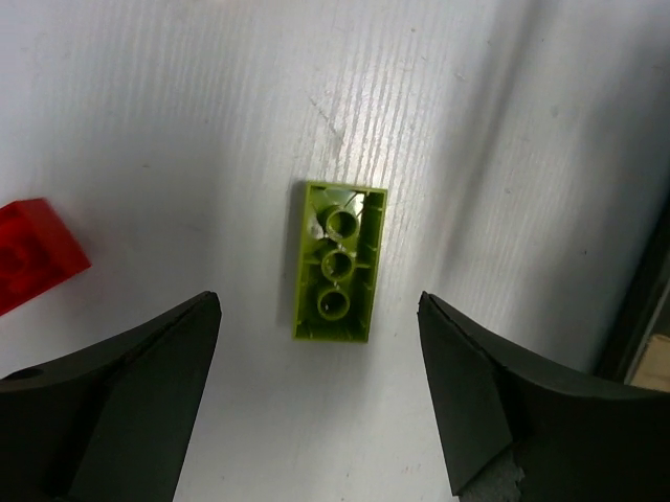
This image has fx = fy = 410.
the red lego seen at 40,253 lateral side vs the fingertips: left
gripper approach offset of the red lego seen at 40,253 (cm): 1.0
